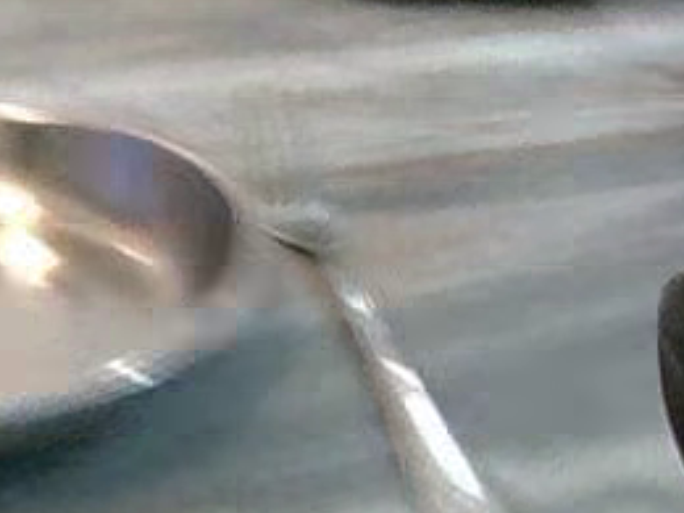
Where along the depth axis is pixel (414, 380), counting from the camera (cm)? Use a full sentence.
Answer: The distance between the lens and pixel (414, 380) is 27.7 centimetres.
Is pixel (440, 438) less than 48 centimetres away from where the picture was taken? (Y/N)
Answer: Y
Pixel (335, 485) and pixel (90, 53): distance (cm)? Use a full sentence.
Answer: The distance of pixel (335, 485) from pixel (90, 53) is about 29.8 centimetres.
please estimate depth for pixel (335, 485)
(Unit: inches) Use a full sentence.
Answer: From the viewpoint of this photo, pixel (335, 485) is 9.5 inches away.
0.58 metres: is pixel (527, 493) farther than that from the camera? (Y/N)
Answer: N
